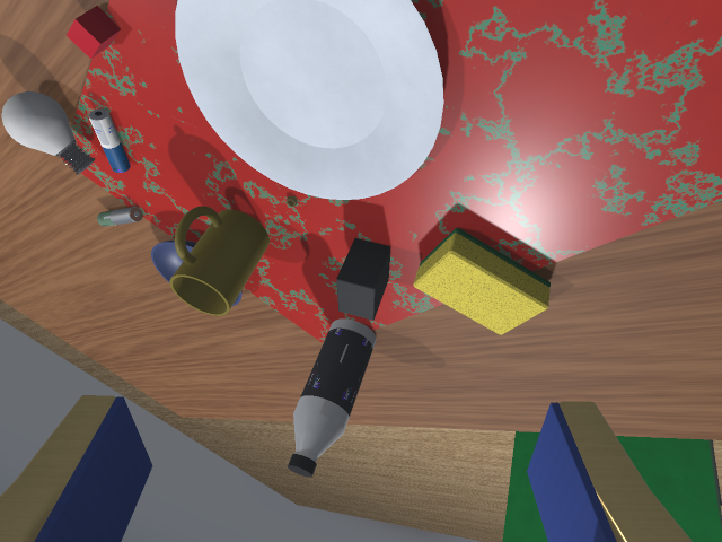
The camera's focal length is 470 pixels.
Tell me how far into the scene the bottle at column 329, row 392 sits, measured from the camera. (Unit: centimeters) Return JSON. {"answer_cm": 54.2}
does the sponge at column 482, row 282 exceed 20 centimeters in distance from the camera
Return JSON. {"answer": true}
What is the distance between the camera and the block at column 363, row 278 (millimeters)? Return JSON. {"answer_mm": 446}
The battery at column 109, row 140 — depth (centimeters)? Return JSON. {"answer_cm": 46.3}
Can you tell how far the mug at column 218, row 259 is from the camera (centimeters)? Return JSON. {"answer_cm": 46.8}
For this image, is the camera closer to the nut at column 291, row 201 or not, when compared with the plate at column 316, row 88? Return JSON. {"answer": false}
